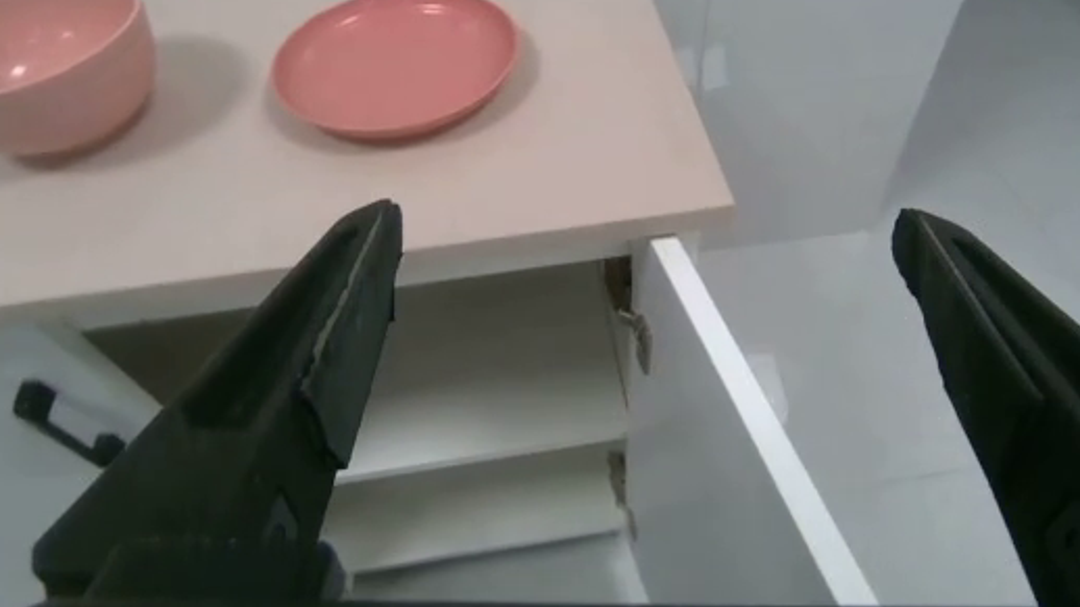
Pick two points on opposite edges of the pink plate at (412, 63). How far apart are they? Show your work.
Real size ≈ 16.3 cm
Opposite edges: (274, 63), (511, 63)
Size in pixels = 511 − 274 = 237 px
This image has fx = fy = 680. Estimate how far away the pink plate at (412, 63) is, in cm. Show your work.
Depth = focal length × real size / size in pixels = 680 × 16.3 / 237 = 46.8 cm
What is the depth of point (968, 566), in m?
1.008
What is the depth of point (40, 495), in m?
0.543
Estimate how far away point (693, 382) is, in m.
0.420
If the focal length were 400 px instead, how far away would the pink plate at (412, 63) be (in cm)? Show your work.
Depth = focal length × real size / size in pixels = 400 × 16.3 / 237 = 27.5 cm
